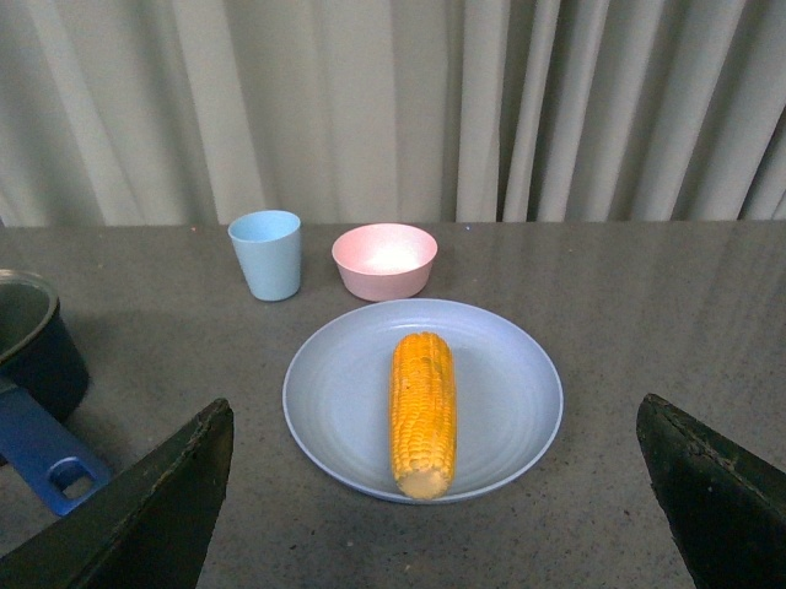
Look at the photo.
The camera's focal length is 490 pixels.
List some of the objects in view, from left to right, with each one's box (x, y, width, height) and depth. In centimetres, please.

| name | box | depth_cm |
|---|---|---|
| white curtain | [0, 0, 786, 226] | 62.4 |
| dark blue saucepan | [0, 270, 111, 245] | 38.0 |
| light blue cup | [228, 210, 73, 92] | 49.9 |
| white plate | [282, 299, 282, 204] | 40.7 |
| pink bowl | [332, 223, 105, 79] | 60.5 |
| yellow corn cob | [389, 333, 68, 166] | 32.4 |

